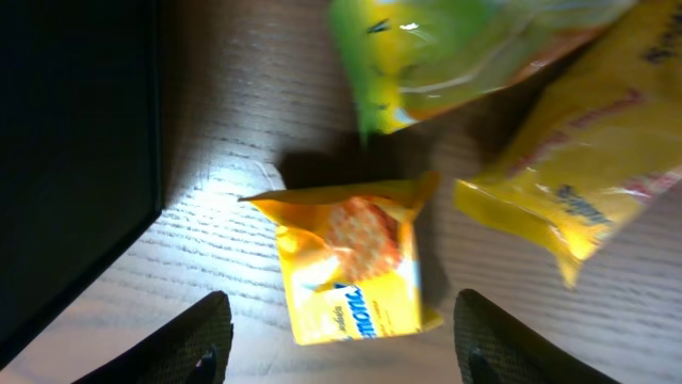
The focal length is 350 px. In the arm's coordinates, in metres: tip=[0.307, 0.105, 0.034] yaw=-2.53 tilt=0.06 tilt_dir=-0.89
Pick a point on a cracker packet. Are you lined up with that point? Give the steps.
Cracker packet: at (434, 52)
Spot straight below the gripper: (338, 272)
Gap right in the picture ≈ 0.023 m
Gap up in the picture ≈ 0.068 m
Picture right, in the arm's axes = (cos(yaw), sin(yaw)) = (cos(-2.53), sin(-2.53)) = (-0.819, -0.574)
Picture up, in the arm's axes = (-sin(yaw), cos(yaw)) = (0.574, -0.819)
Move = gap right · picture right + gap up · picture up = 0.023 · (-0.819, -0.574) + 0.068 · (0.574, -0.819) = (0.020, -0.069) m
Target = tip + move = (0.307, 0.105) + (0.020, -0.069) = (0.327, 0.036) m
Length of the move = √(0.020² + (-0.069)²) = 0.072 m
Lined up (within 0.02 m)? 0.072 ≥ 0.02, so no
